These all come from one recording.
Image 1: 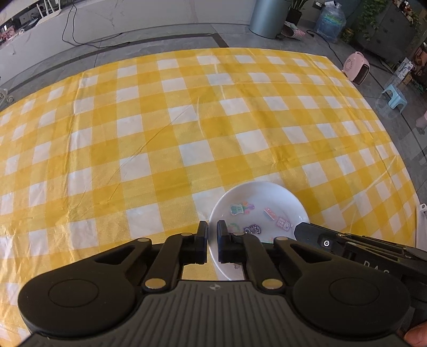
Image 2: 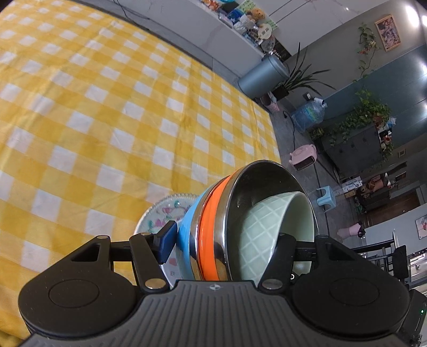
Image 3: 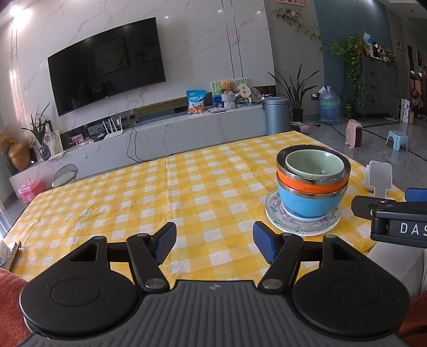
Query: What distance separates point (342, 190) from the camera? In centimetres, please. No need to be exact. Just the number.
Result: 25
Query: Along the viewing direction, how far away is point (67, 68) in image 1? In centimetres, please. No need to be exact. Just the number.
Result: 80
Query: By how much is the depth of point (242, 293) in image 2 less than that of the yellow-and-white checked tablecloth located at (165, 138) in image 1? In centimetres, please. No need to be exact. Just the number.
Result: 15
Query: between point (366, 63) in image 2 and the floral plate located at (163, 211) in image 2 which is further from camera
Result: point (366, 63) in image 2
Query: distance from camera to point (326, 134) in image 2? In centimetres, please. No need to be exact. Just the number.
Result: 243
